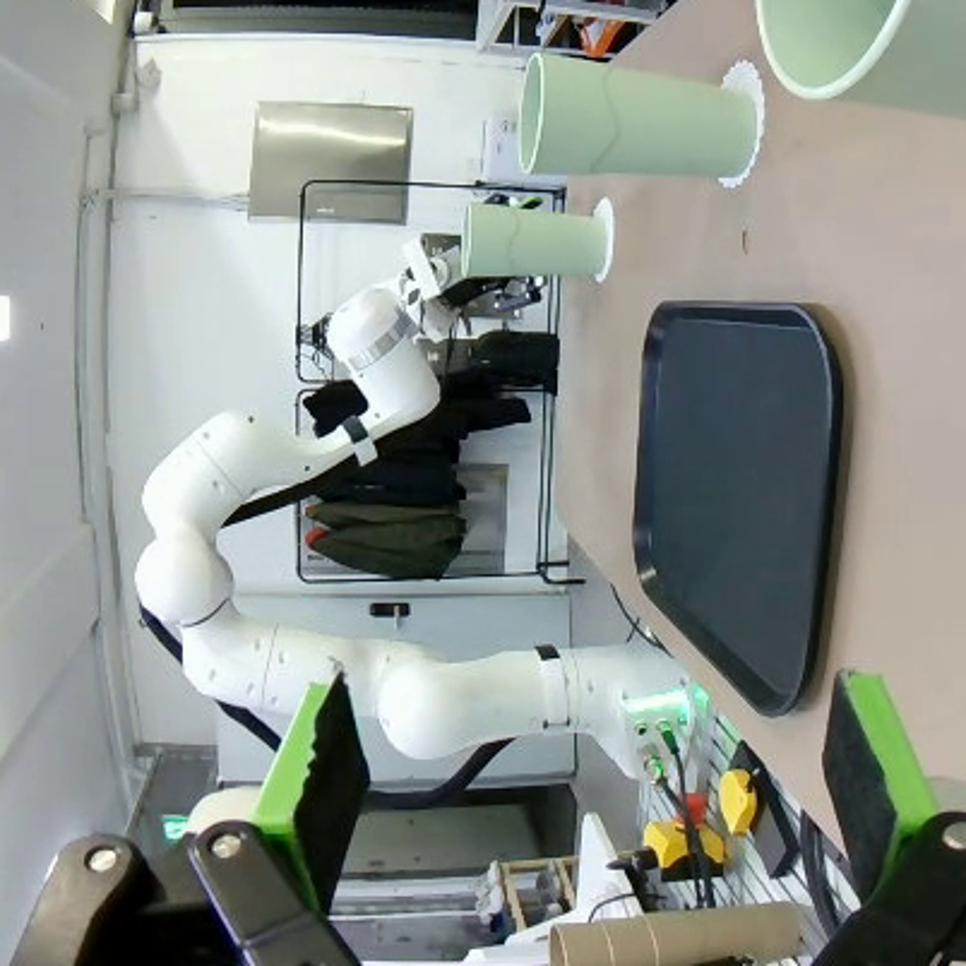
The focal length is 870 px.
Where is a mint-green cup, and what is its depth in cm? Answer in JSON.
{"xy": [505, 241], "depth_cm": 90.9}
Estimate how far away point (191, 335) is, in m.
4.003
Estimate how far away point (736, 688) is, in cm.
58.7
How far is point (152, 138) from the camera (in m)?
3.773
